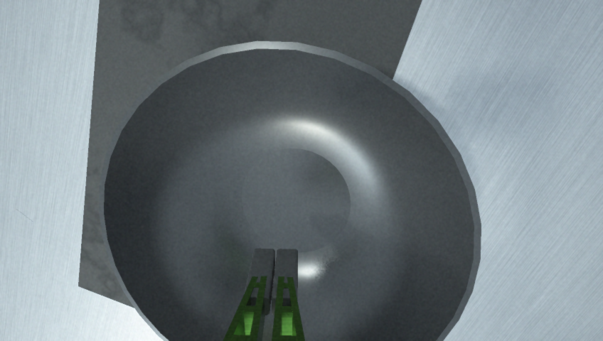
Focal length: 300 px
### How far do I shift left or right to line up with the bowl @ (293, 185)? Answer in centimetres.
Right by 0.7cm.

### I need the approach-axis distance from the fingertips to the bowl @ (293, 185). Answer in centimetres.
6.9cm.

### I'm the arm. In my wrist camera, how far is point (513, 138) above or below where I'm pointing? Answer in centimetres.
Up by 4.5cm.

